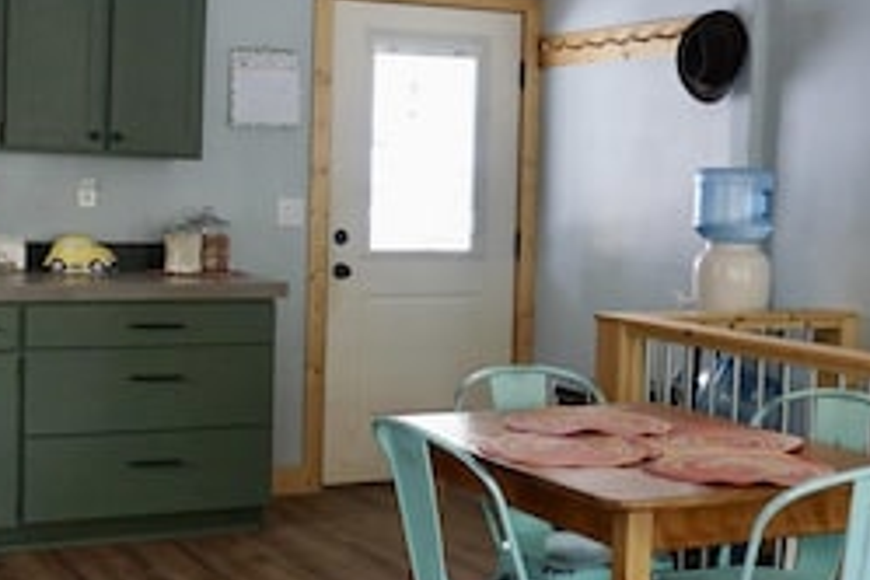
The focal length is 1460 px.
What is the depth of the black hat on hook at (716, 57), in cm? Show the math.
Opposite edges: (712, 10), (712, 104)
True size: about 33.9 cm
Apparent size = 104 - 10 = 94 px
Depth = focal length * true size / apparent size = 1460 * 33.9 / 94 = 526.5 cm
